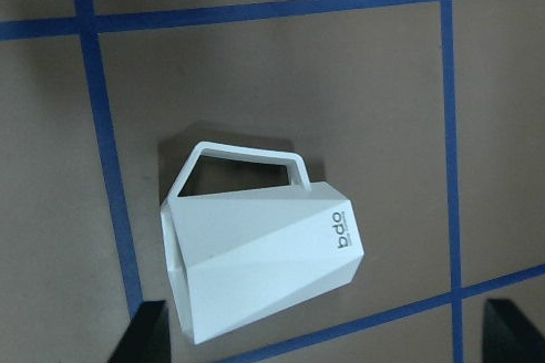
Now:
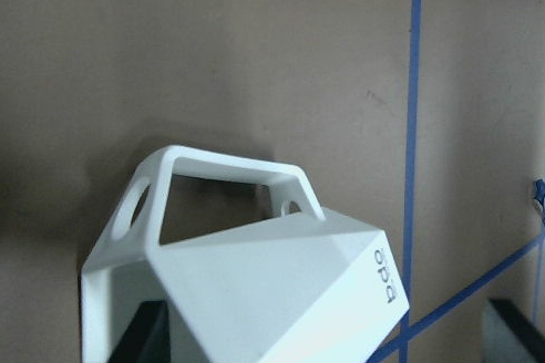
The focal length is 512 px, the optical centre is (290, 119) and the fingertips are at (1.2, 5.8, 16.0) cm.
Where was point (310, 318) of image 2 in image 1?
[257, 245]
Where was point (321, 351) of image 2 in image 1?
[265, 264]
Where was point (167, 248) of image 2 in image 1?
[182, 198]
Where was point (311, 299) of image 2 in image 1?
[261, 235]
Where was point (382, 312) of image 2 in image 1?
[331, 253]
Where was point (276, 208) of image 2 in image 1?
[290, 181]
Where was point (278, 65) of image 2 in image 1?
[305, 88]
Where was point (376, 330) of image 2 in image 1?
[324, 264]
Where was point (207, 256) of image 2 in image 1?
[203, 204]
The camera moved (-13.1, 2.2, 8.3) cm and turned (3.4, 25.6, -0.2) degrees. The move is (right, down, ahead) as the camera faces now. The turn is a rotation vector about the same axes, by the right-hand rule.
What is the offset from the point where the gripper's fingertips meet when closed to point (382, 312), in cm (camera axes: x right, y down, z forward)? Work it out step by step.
In image 1: (331, 253)
Lens distortion: small
With the camera's turn undone = (331, 253) rotated by (-3.4, -25.6, 0.2) degrees = (91, 297)
Disparity in x = 91 - 382 = -291 px
Pixels from centre = 91 - 290 = -199 px
Depth = (focal length * move right - pixels from centre * move ahead) / disparity = (512 * (-13.1) - (-199) * 8.3) / (-291) = (-6707.2 - (-1651.7)) / (-291) = -5055.5 / (-291) = 17.4 cm
Right of the camera = (x - centre x) * depth / focal length = (382 - 290) * 17.4 / 512 = 3.1 cm
Down from the camera = (y - centre y) * depth / focal length = (312 - 119) * 17.4 / 512 = 6.6 cm
From the fingertips = (right, down, depth) - fingertips = (3.1, 6.6, 17.4) - (1.2, 5.8, 16.0) = (1.9, 0.8, 1.4) cm
Between the fingers? maybe
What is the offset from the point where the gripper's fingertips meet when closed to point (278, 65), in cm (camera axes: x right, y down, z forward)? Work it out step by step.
In image 1: (305, 88)
Lens distortion: small
With the camera's turn undone = (305, 88) rotated by (-3.4, -25.6, 0.2) degrees = (63, 117)
Disparity in x = 63 - 278 = -215 px
Pixels from centre = 63 - 290 = -227 px
Depth = (focal length * move right - pixels from centre * move ahead) / disparity = (512 * (-13.1) - (-227) * 8.3) / (-215) = (-6707.2 - (-1884.1)) / (-215) = -4823.1 / (-215) = 22.4 cm
Right of the camera = (x - centre x) * depth / focal length = (278 - 290) * 22.4 / 512 = -0.5 cm
Down from the camera = (y - centre y) * depth / focal length = (65 - 119) * 22.4 / 512 = -2.4 cm
From the fingertips = (right, down, depth) - fingertips = (-0.5, -2.4, 22.4) - (1.2, 5.8, 16.0) = (-1.7, -8.2, 6.4) cm
Between the fingers? no
